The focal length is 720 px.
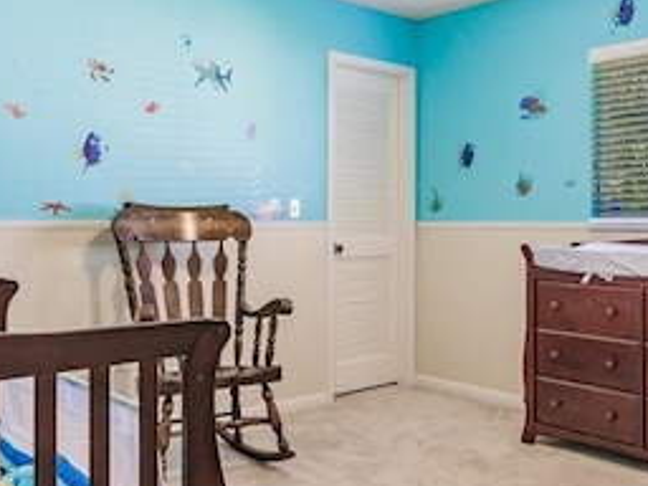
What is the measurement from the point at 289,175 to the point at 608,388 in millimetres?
1950

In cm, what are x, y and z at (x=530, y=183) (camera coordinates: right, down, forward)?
(114, -32, 381)

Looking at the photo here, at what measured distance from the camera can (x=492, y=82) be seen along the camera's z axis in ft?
13.1

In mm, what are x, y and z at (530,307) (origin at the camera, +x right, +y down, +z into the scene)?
(973, 301, 3272)

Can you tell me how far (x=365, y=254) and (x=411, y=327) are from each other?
571 mm

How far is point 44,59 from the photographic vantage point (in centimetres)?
317

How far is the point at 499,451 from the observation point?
10.3 feet

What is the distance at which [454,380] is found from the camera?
4.25 m

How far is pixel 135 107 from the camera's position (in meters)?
3.41

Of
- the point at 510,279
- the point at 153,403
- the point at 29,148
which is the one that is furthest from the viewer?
the point at 510,279

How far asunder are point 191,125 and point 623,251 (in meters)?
2.08

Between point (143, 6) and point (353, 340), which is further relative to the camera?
point (353, 340)

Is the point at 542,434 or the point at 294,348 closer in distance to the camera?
the point at 542,434

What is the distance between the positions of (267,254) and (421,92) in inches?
57.9

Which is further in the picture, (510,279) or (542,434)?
(510,279)

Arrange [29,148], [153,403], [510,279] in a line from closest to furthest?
1. [153,403]
2. [29,148]
3. [510,279]

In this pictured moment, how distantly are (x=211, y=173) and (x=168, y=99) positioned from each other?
40 centimetres

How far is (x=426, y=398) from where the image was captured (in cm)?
415

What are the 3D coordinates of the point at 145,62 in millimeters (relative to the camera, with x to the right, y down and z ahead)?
(-789, -829, 3432)

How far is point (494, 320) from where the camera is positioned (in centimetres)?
399

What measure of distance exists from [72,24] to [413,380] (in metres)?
2.72

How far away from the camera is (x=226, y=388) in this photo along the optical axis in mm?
3298

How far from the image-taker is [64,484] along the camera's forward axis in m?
1.44
